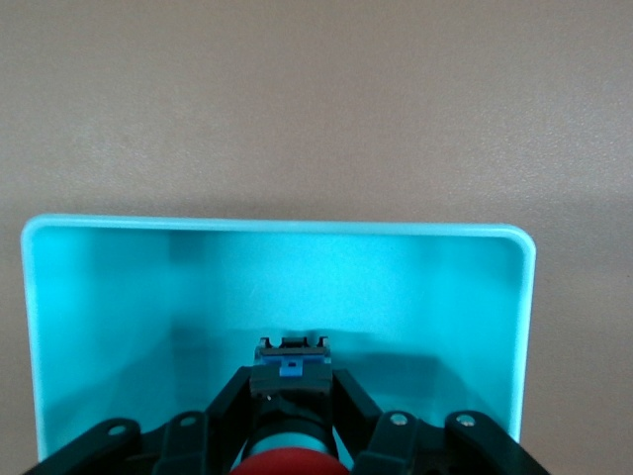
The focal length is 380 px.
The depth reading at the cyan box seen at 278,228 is 11.0 cm.
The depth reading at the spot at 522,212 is 16.2 cm.
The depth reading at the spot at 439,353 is 16.8 cm.
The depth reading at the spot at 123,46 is 17.0 cm.
